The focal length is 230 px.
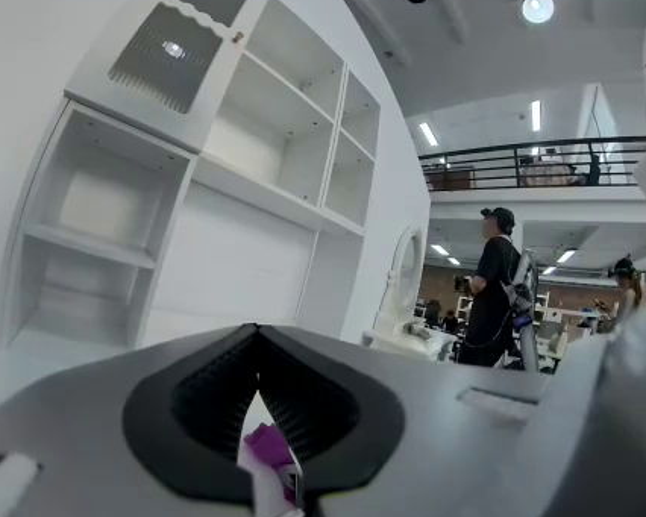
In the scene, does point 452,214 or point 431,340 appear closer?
point 431,340

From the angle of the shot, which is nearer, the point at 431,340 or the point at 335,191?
the point at 335,191

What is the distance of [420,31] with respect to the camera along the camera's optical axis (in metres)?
3.07

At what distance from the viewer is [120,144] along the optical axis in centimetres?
33.8

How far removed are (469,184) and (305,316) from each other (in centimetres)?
434.2

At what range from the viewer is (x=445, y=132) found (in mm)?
4830

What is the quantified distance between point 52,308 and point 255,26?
112.9cm

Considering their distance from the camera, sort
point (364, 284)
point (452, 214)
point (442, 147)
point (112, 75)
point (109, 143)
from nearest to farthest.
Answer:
point (112, 75)
point (109, 143)
point (364, 284)
point (452, 214)
point (442, 147)

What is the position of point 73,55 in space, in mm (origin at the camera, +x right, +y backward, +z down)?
(-641, -217, -537)

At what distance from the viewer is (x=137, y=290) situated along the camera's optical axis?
449mm

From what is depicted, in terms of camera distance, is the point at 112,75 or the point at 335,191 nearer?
the point at 112,75

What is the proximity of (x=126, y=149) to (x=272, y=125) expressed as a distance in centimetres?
53.8

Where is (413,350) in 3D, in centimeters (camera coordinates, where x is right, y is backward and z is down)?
(55.3, -139.7, 55.8)

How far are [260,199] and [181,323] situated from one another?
479 mm

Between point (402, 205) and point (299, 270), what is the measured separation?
3.952 feet

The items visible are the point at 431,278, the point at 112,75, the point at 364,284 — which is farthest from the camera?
the point at 431,278

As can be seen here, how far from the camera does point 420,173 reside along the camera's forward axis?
222.3cm

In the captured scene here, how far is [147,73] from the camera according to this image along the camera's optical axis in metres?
0.26

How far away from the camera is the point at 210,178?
0.54 meters

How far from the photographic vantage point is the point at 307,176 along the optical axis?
2.428 feet

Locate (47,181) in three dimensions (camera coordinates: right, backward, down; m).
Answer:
(-0.476, -0.201, -0.116)

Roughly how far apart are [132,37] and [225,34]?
0.746 feet

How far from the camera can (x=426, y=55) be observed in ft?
11.58
